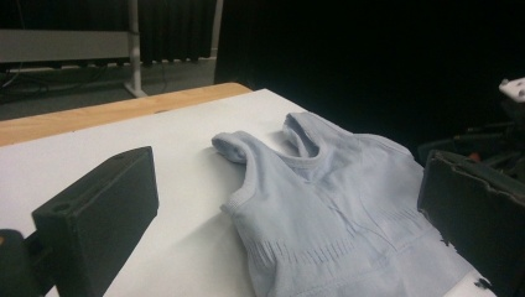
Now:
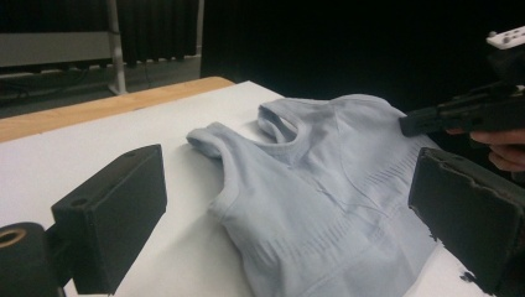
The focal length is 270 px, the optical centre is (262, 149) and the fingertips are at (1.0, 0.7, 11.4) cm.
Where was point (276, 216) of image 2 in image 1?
[282, 222]
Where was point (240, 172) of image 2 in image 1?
[259, 178]
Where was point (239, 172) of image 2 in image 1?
[258, 177]
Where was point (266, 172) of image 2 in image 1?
[283, 182]
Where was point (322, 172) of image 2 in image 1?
[338, 191]
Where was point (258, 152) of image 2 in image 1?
[279, 163]
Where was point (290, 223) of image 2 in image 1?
[294, 231]
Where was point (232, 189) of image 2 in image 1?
[247, 191]
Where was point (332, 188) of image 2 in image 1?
[345, 208]
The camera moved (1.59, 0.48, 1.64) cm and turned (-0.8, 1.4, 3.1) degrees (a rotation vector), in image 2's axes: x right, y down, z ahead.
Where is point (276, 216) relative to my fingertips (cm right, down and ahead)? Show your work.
Match in image 1: (282, 222)
Lens distortion: small
With the camera's turn undone = (282, 222) rotated by (0.8, -1.4, -3.1) degrees = (279, 217)
Disparity in x = 279 - 276 = 3 px, too small to triangulate
Depth: about 23.3 cm
Right of the camera = (x - centre x) * depth / focal length = (276 - 262) * 23.3 / 270 = 1.2 cm
Down from the camera = (y - centre y) * depth / focal length = (216 - 149) * 23.3 / 270 = 5.8 cm
Offset = (right, down, depth) - fingertips = (1.2, 5.8, 23.3) - (1.0, 0.7, 11.4) = (0.2, 5.1, 11.9) cm
Is that point where the fingertips would close? no
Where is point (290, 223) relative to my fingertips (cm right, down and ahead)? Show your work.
Match in image 1: (294, 231)
Lens distortion: small
With the camera's turn undone = (294, 231) rotated by (0.8, -1.4, -3.1) degrees = (291, 225)
Disparity in y = 225 - 223 = 2 px, too small to triangulate
Depth: about 23.1 cm
Right of the camera = (x - centre x) * depth / focal length = (290 - 262) * 23.1 / 270 = 2.4 cm
Down from the camera = (y - centre y) * depth / focal length = (223 - 149) * 23.1 / 270 = 6.3 cm
Offset = (right, down, depth) - fingertips = (2.4, 6.3, 23.1) - (1.0, 0.7, 11.4) = (1.4, 5.6, 11.7) cm
Is that point where the fingertips would close? no
